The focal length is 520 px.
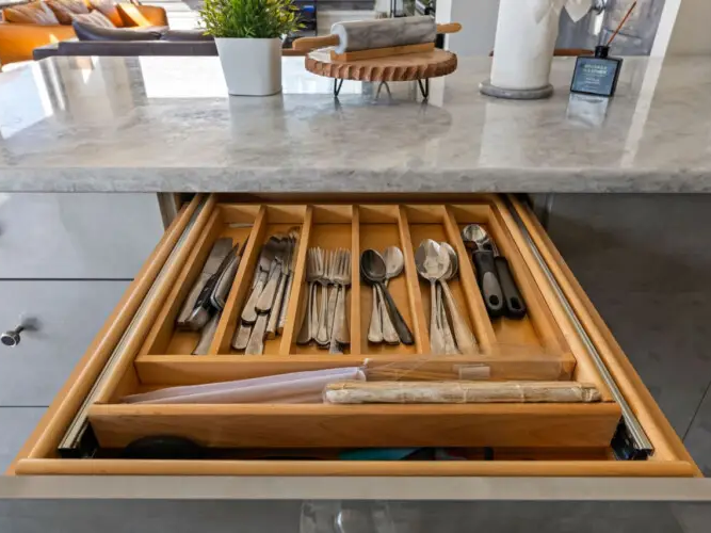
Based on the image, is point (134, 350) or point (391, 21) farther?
point (391, 21)

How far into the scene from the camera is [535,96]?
1141mm

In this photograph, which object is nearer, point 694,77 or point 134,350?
point 134,350

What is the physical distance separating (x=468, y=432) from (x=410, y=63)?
774 millimetres

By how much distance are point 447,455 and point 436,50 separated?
0.92m

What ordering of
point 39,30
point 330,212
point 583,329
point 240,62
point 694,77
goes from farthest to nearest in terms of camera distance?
point 39,30 → point 694,77 → point 240,62 → point 330,212 → point 583,329

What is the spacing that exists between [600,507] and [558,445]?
150 mm

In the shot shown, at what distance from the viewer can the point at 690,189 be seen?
783mm

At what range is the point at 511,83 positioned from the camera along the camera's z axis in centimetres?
114

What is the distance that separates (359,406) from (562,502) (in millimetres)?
191

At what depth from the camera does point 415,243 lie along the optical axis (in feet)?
2.85

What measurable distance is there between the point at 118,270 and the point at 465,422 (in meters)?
0.67

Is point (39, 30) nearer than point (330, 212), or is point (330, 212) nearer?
point (330, 212)

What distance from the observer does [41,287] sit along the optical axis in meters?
0.90

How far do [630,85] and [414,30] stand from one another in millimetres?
578

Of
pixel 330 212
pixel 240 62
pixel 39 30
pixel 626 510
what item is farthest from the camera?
pixel 39 30

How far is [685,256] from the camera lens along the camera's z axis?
0.88 meters

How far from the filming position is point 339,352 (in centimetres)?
64

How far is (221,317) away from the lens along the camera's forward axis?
663 millimetres

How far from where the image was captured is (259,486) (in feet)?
1.18

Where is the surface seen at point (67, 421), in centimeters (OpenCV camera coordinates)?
(-26, 14, 47)

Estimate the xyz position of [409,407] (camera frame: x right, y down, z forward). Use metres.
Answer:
(0.05, 0.13, 0.48)

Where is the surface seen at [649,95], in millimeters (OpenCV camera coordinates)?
(667, -388, 1179)
